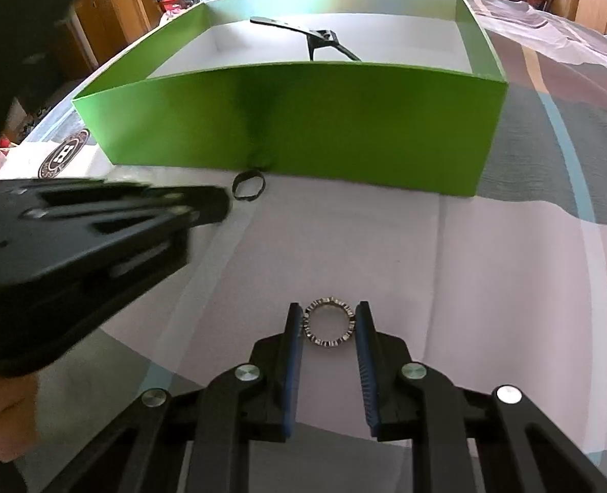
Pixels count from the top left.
Which is farther away in this picture, the point at x=491, y=479 or the point at x=432, y=322?
[A] the point at x=432, y=322
[B] the point at x=491, y=479
[A] the point at x=432, y=322
Guess how far the point at x=273, y=238 is from the lens.
[A] 52 cm
[B] 9 cm
[C] 29 cm
[D] 16 cm
[D] 16 cm
What is the distance between the point at x=273, y=238 and the point at x=456, y=403, measured point to point?
[A] 12 cm
[B] 35 cm
[C] 21 cm
[D] 60 cm
[A] 12 cm
The point at x=456, y=403 and the point at x=141, y=93: which one is nearer to the camera?
[A] the point at x=456, y=403
[B] the point at x=141, y=93
[A] the point at x=456, y=403
